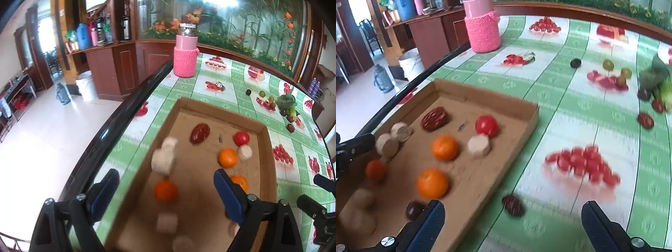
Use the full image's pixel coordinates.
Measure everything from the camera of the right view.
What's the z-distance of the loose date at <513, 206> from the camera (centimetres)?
Roughly 18.3 cm.

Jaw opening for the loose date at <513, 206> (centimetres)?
Roughly 1.9 cm.

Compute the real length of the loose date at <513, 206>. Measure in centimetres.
Roughly 2.7 cm.

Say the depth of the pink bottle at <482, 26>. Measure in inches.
Roughly 14.5 in.

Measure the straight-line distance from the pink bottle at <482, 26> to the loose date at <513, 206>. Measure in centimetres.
Roughly 39.0 cm.

